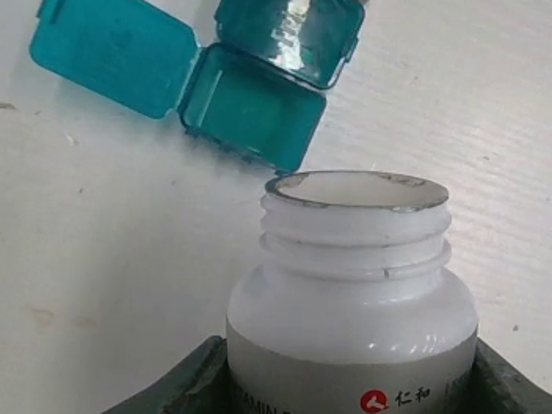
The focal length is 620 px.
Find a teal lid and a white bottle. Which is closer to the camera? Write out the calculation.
Teal lid: pixel (105, 39), depth ≈ 16.4 cm
White bottle: pixel (353, 323), depth ≈ 10.4 cm
Comparison: 10.4 < 16.4
Closer: white bottle
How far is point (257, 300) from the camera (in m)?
0.111
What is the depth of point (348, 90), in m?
0.208
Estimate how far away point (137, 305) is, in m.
0.204
